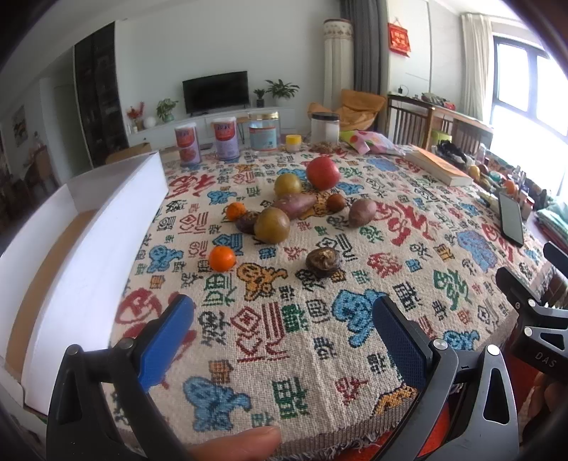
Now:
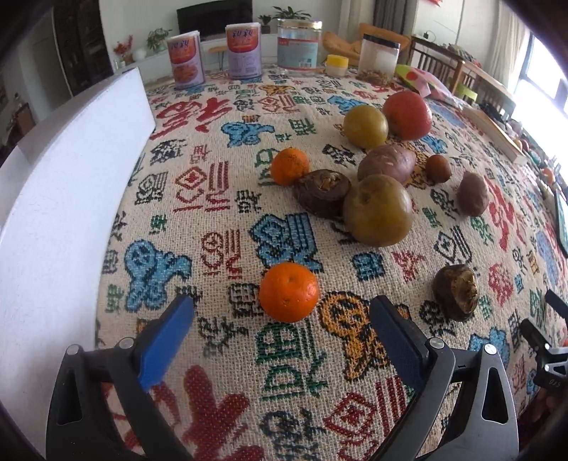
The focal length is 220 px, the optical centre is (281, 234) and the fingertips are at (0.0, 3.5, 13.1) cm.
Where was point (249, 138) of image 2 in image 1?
[221, 200]
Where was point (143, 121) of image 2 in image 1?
[160, 186]
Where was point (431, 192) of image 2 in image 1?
[328, 218]
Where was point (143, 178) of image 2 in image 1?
[162, 219]
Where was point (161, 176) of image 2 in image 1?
[172, 218]
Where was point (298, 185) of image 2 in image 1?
[237, 220]
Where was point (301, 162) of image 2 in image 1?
[239, 209]
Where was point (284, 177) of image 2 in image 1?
[231, 216]
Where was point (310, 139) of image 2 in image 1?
[255, 198]
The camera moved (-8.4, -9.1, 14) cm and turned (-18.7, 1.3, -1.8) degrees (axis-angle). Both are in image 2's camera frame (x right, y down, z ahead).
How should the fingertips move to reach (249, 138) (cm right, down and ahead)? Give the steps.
Same point in image 1: (221, 200)
Lens distortion: small
Corrected for the turn = (221, 200) rotated by (18.7, -1.3, 1.8) degrees = (211, 117)
Shift in x = 211 - 249 = -38 px
Pixels from centre = 211 - 281 = -70 px
Depth = (focal length * move right - pixels from centre * move ahead) / shift = (220 * (-8.4) - (-70) * 14) / (-38) = (-1848 - (-980)) / (-38) = -868 / (-38) = 22.8 cm
Right of the camera: about -3.6 cm
Down from the camera: about -10.8 cm
Offset = (right, down, depth) - fingertips = (-3.6, -10.8, 22.8) - (0.0, 3.5, 13.1) = (-3.6, -14.3, 9.7) cm
Would closing now pinch that exact spot? no
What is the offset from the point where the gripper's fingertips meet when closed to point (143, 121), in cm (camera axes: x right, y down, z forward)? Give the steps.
Same point in image 1: (160, 186)
Lens distortion: too large to triangulate
Estimated depth: about 20.9 cm
Right of the camera: about -17.4 cm
Down from the camera: about -14.3 cm
Offset = (right, down, depth) - fingertips = (-17.4, -14.3, 20.9) - (0.0, 3.5, 13.1) = (-17.4, -17.8, 7.8) cm
Would closing now pinch that exact spot? no
